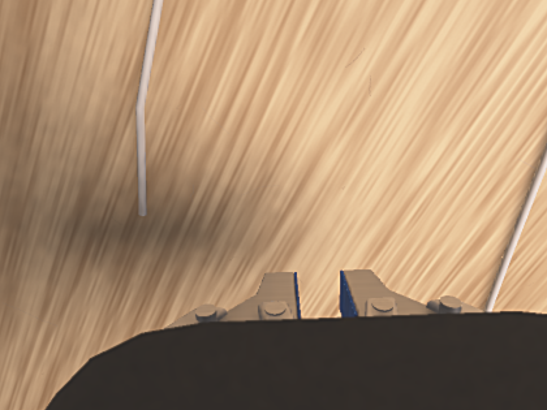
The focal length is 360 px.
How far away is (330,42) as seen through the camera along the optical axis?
0.440 ft

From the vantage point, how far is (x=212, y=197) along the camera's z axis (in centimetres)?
16.1

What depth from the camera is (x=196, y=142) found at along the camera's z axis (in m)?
0.152

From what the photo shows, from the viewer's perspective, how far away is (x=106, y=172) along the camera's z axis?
160 mm

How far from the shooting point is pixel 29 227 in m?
0.173

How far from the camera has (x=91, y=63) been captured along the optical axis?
0.470 feet

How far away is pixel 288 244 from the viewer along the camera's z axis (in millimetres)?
167

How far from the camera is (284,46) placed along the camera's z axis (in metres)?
0.136
